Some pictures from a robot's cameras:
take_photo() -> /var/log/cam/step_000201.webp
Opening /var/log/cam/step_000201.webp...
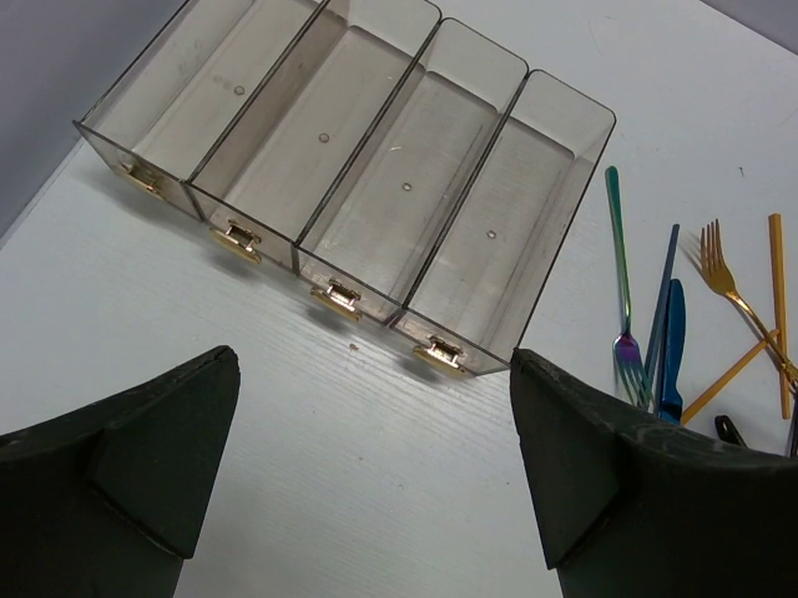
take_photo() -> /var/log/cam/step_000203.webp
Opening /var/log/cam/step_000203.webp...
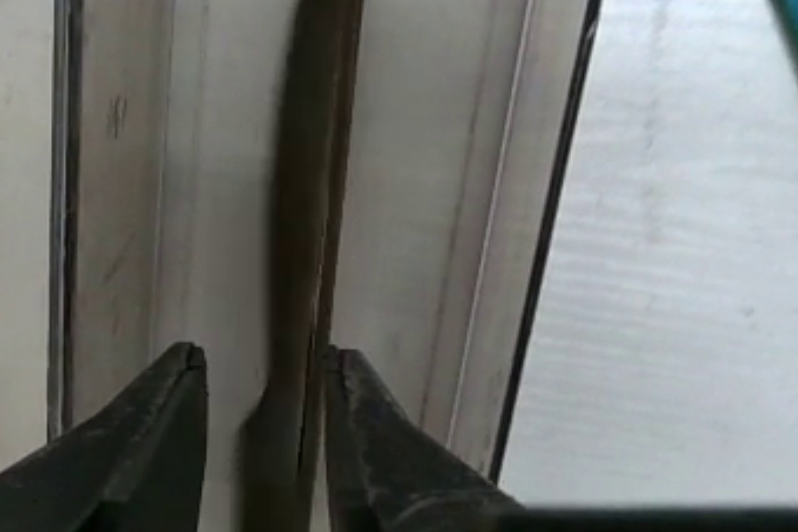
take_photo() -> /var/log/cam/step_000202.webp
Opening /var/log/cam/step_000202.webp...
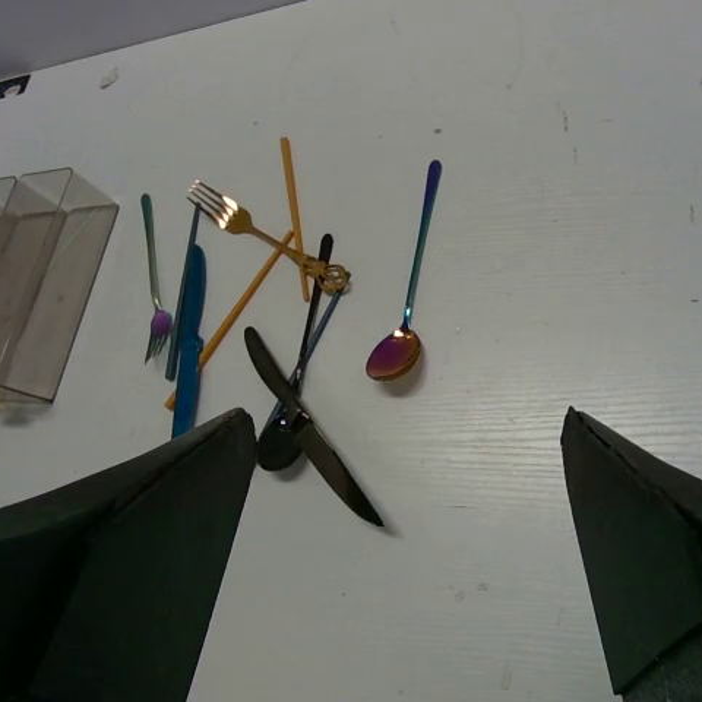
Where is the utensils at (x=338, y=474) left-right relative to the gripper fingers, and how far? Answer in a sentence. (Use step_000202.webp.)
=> The left/right gap between the gripper fingers and the utensils at (x=338, y=474) measures 6.1 cm left.
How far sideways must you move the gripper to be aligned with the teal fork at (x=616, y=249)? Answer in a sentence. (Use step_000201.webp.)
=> In the left-right direction, the teal fork at (x=616, y=249) is displaced from the claw by 19.9 cm right.
